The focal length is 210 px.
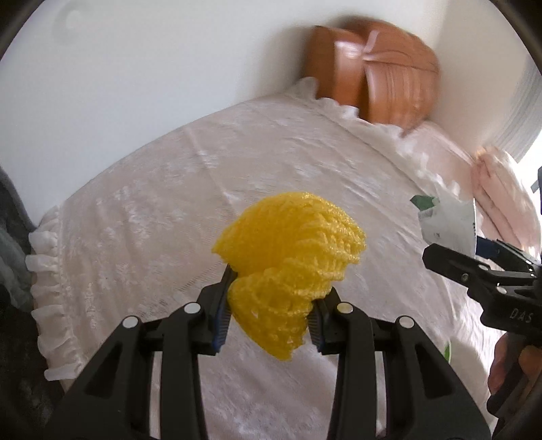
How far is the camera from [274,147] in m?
0.33

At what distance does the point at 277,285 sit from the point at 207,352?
0.123 ft

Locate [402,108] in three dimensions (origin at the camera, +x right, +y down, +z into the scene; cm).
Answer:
(55.4, -46.0, 63.1)

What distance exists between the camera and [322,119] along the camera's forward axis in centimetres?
38.8

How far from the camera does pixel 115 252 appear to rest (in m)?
0.22

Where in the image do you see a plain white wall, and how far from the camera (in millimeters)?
(152, 67), 241 millimeters

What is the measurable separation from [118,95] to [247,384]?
0.44 meters

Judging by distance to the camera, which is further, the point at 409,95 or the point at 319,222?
the point at 409,95

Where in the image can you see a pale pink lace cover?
(271, 162)

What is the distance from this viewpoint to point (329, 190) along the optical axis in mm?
282

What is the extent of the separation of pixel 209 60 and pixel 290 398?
51.8cm

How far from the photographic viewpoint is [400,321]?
0.200 ft

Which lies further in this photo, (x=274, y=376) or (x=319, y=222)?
(x=274, y=376)

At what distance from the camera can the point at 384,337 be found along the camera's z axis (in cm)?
6.2

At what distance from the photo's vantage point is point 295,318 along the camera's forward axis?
3.06 inches

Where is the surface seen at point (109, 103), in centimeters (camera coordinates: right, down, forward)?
(-26.6, -19.9, 23.2)

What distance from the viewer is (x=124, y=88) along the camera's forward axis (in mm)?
234

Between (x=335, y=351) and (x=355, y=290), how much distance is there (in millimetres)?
169

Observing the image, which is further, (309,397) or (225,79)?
(225,79)
